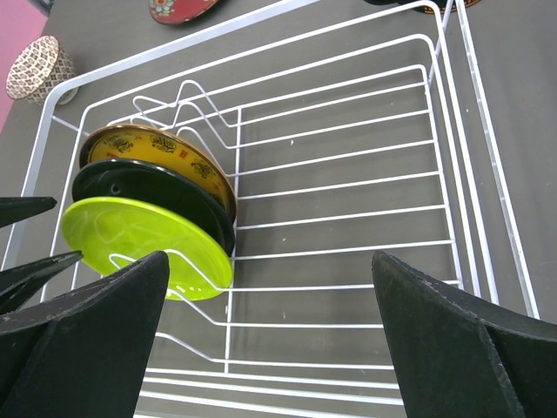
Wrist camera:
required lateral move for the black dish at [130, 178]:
Left
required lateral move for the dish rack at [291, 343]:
Right
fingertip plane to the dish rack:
2.4 cm
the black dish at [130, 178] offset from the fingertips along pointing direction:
11.6 cm
